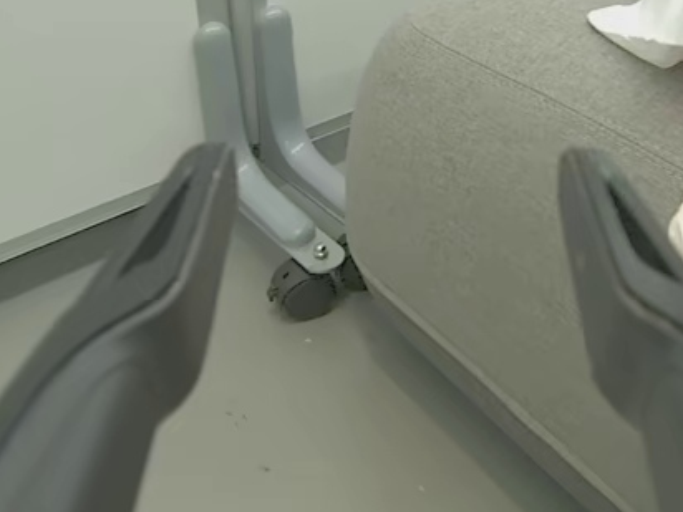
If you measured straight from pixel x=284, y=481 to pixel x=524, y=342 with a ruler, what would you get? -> 24.1 cm
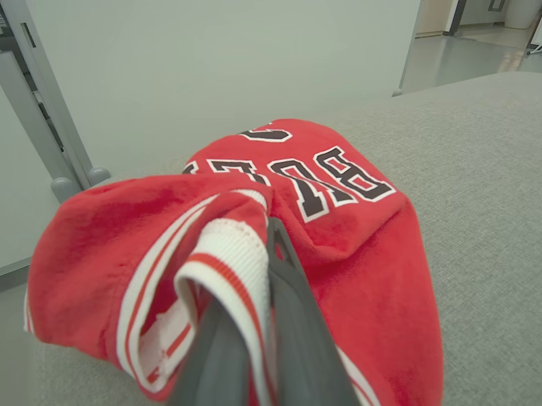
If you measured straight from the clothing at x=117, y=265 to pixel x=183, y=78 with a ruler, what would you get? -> 54.1 cm
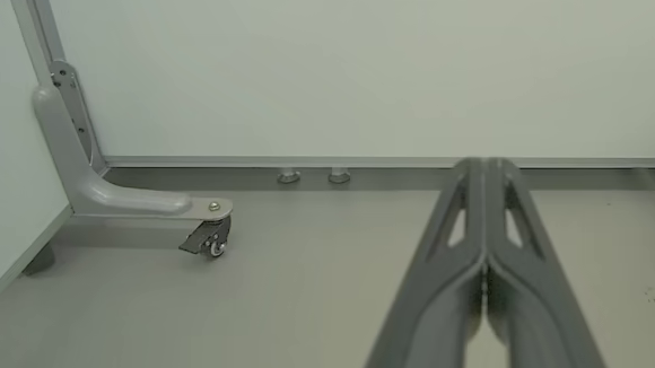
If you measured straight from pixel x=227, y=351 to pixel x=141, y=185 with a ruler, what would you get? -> 39.4 cm
